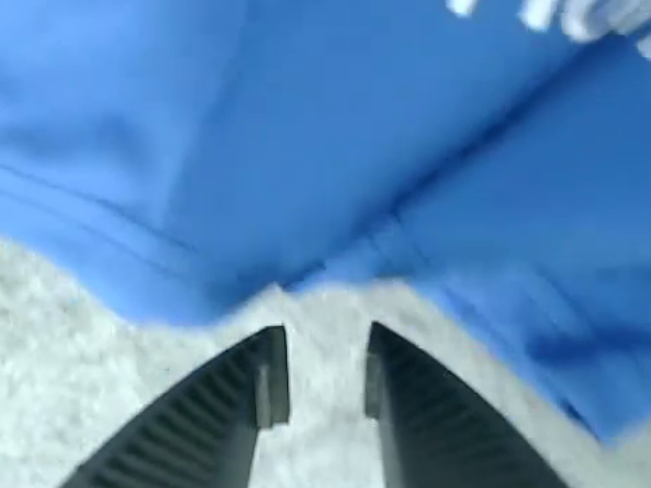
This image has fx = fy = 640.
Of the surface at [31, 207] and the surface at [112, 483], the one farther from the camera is the surface at [31, 207].
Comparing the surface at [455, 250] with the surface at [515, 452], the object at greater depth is the surface at [455, 250].
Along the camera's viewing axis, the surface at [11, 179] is 0.117 m out.
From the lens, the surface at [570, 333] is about 0.156 m away.
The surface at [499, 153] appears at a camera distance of 0.128 m.
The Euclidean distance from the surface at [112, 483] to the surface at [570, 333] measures 0.112 m.
